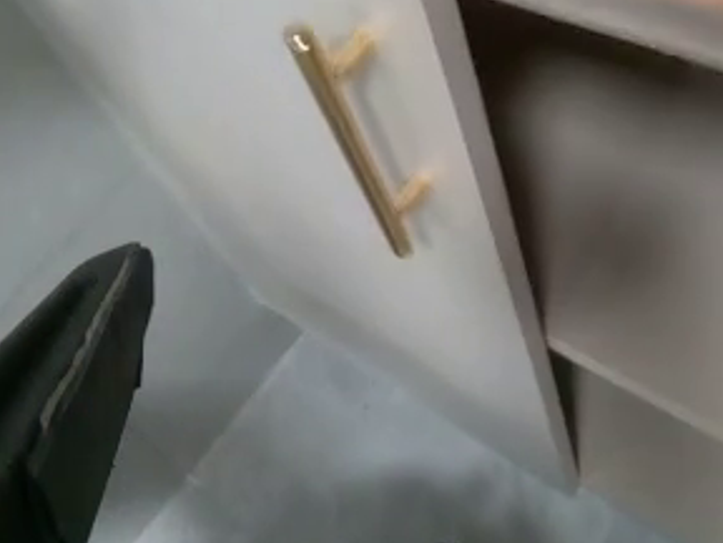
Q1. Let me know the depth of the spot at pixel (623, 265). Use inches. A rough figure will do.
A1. 22 inches

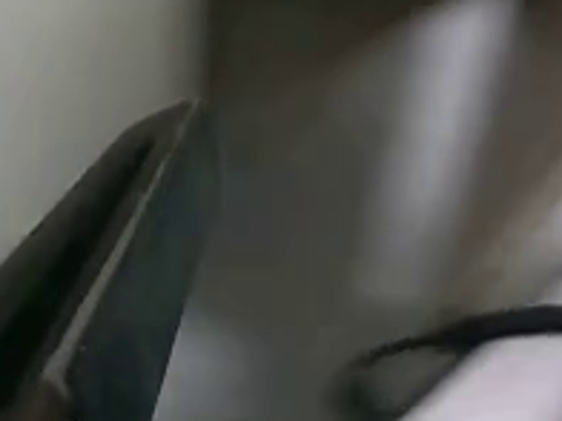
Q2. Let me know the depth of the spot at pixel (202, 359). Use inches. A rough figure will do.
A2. 33 inches

